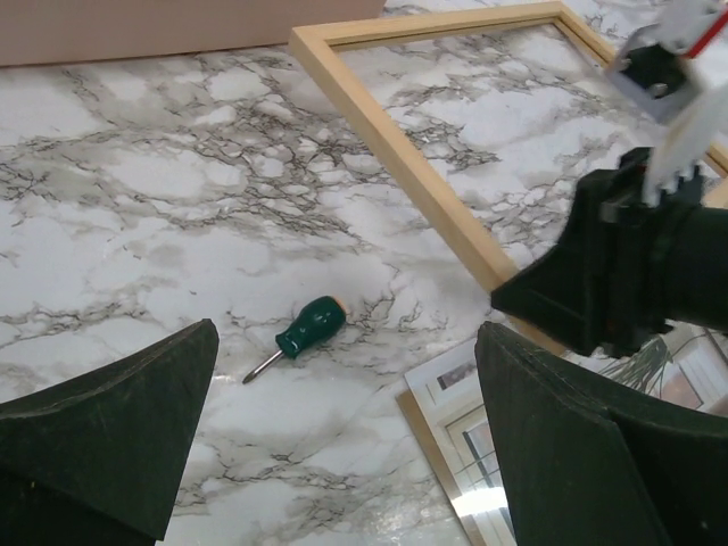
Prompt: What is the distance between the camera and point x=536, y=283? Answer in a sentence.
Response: Relative to the camera, point x=536, y=283 sits at a depth of 27.1 centimetres.

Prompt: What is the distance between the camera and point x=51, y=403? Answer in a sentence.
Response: Relative to the camera, point x=51, y=403 sits at a depth of 8.0 centimetres.

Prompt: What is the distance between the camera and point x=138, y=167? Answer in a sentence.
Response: Relative to the camera, point x=138, y=167 sits at a depth of 38.8 centimetres.

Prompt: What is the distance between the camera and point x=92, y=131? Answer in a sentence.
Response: Relative to the camera, point x=92, y=131 sits at a depth of 38.7 centimetres.

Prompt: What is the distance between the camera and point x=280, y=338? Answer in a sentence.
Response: Relative to the camera, point x=280, y=338 sits at a depth of 35.0 centimetres.

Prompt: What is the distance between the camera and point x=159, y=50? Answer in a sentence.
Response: Relative to the camera, point x=159, y=50 sits at a depth of 41.8 centimetres.

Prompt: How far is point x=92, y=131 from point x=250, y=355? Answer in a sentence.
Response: Point x=92, y=131 and point x=250, y=355 are 24.3 centimetres apart.

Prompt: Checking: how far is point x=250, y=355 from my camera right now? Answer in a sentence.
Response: Along the camera's viewing axis, point x=250, y=355 is 36.3 centimetres out.

